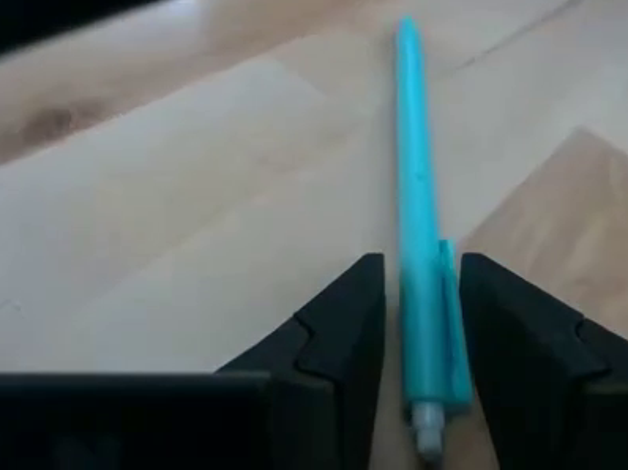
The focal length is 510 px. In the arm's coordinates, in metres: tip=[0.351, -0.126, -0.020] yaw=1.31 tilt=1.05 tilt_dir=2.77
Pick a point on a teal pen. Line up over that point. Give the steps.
Teal pen: at (415, 218)
Spot straight below the gripper: (424, 280)
Error right in the image ≈ -0.004 m
Error up in the image ≈ 0.010 m
Image right, in the arm's axes = (cos(yaw), sin(yaw)) = (cos(1.31), sin(1.31)) = (0.258, 0.966)
Image up, in the arm's axes = (-sin(yaw), cos(yaw)) = (-0.966, 0.258)
Move = error right · image right + error up · image up = -0.004 · (0.258, 0.966) + 0.010 · (-0.966, 0.258) = (-0.011, -0.001) m
Goal = tip + move = (0.351, -0.126) + (-0.011, -0.001) = (0.340, -0.127) m
Distance to move = √((-0.011)² + (-0.001)²) = 0.011 m
Lined up to begin with (within 0.02 m)? 0.011 < 0.02, so yes
